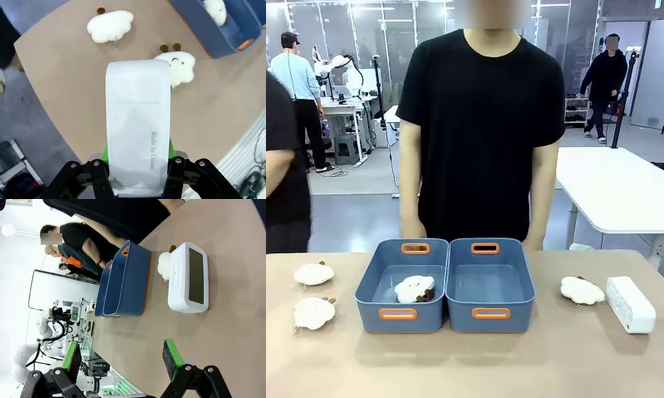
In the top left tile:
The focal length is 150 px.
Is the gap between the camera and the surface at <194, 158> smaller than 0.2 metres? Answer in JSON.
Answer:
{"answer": false}
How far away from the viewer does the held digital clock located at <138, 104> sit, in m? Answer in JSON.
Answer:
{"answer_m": 0.100}
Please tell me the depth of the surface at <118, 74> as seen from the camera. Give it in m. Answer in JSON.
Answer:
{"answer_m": 0.102}
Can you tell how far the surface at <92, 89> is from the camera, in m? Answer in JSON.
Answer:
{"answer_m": 0.318}
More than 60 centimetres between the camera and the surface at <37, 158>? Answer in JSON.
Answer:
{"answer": true}
